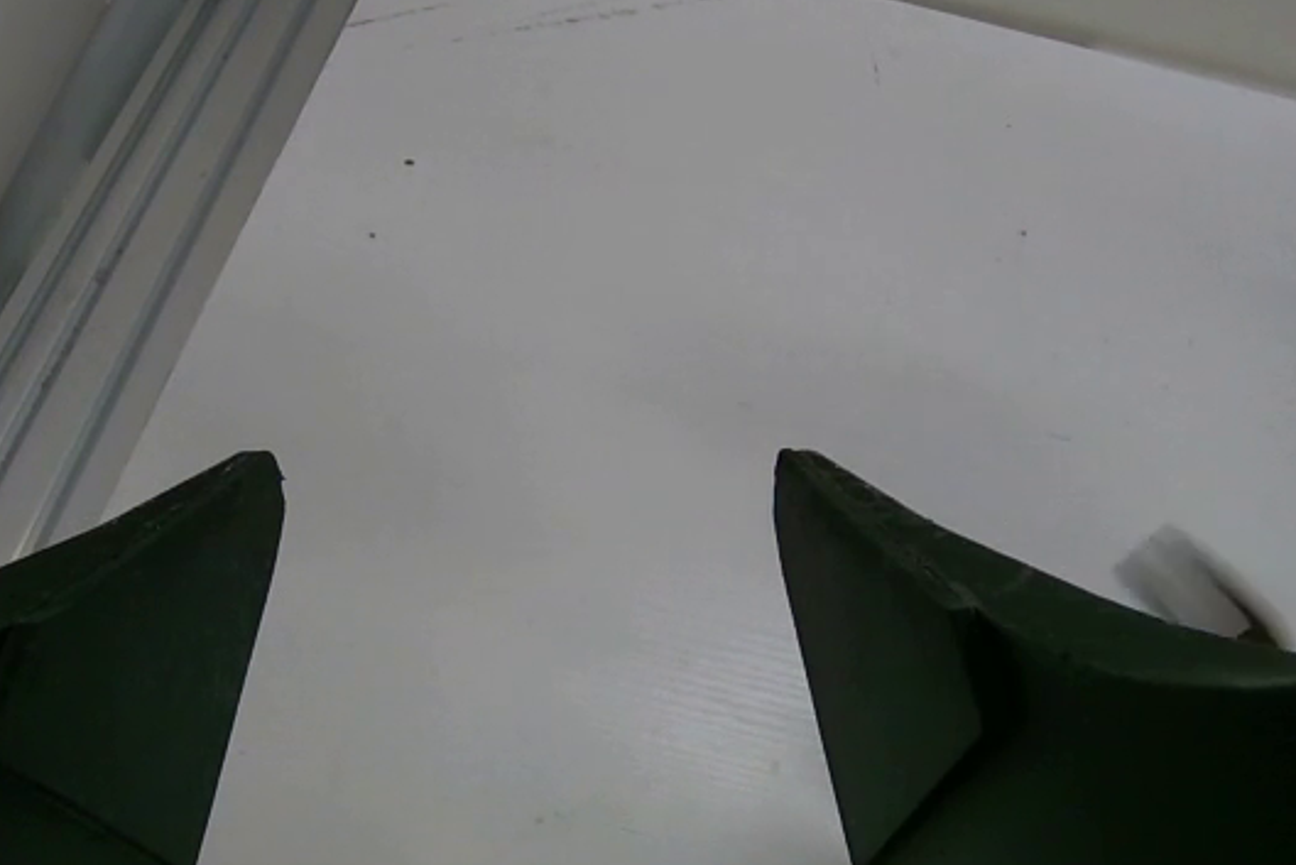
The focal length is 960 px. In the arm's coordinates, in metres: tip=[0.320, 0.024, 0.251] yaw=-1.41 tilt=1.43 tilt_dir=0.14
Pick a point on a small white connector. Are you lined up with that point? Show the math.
Small white connector: at (1184, 574)
Spot straight below the gripper: (478, 744)
Error right in the picture: about 0.304 m
Error up in the picture: about 0.071 m
Picture right, in the arm's axes = (cos(yaw), sin(yaw)) = (cos(-1.41), sin(-1.41)) = (0.160, -0.987)
Picture up, in the arm's axes = (-sin(yaw), cos(yaw)) = (0.987, 0.160)
Move = error right * picture right + error up * picture up = 0.304 * (0.160, -0.987) + 0.071 * (0.987, 0.160) = (0.119, -0.289) m
New position = tip + move = (0.320, 0.024) + (0.119, -0.289) = (0.439, -0.265) m
Length of the move = sqrt(0.119^2 + (-0.289)^2) = 0.313 m
Lined up (within 0.02 m)? 0.313 >= 0.02, so no
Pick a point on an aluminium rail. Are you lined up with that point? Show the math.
Aluminium rail: at (62, 329)
Spot straight below the gripper: (478, 744)
Error right in the picture: about -0.198 m
Error up in the picture: about 0.180 m
Picture right, in the arm's axes = (cos(yaw), sin(yaw)) = (cos(-1.41), sin(-1.41)) = (0.160, -0.987)
Picture up, in the arm's axes = (-sin(yaw), cos(yaw)) = (0.987, 0.160)
Move = error right * picture right + error up * picture up = -0.198 * (0.160, -0.987) + 0.180 * (0.987, 0.160) = (0.146, 0.224) m
New position = tip + move = (0.320, 0.024) + (0.146, 0.224) = (0.466, 0.248) m
Length of the move = sqrt(0.146^2 + 0.224^2) = 0.267 m
Lined up (within 0.02 m)? 0.267 >= 0.02, so no
